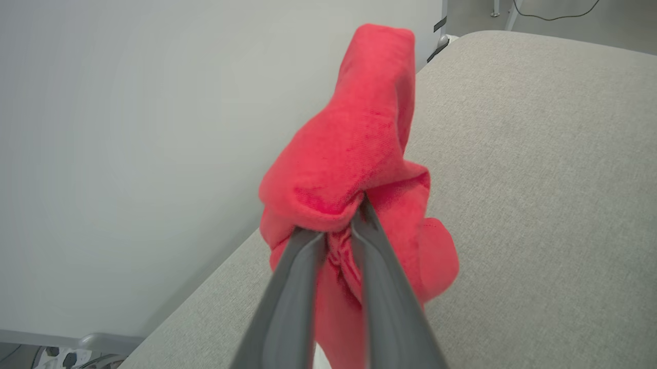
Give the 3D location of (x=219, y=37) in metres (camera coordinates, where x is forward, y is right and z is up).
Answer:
(0.385, -0.170, 0.218)

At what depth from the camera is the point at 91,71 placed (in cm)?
30.9

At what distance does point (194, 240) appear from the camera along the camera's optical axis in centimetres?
54.6

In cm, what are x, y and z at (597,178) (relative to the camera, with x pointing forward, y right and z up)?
(28.1, 31.6, -0.2)

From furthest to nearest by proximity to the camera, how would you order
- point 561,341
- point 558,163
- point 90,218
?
point 90,218 > point 558,163 > point 561,341

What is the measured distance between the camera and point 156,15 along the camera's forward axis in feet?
1.061

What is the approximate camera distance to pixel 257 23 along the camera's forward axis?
0.412m

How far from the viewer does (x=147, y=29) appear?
324 mm

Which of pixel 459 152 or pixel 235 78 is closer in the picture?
pixel 459 152

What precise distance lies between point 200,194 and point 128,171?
0.434 ft

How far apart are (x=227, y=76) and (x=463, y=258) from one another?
43.8cm

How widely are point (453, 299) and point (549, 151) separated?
0.235 meters

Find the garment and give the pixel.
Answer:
(354,149)

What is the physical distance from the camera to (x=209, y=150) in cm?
46.8

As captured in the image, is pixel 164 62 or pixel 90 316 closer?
pixel 164 62

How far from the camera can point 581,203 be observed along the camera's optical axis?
26.9 centimetres

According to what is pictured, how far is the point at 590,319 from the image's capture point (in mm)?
211

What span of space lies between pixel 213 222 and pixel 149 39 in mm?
367
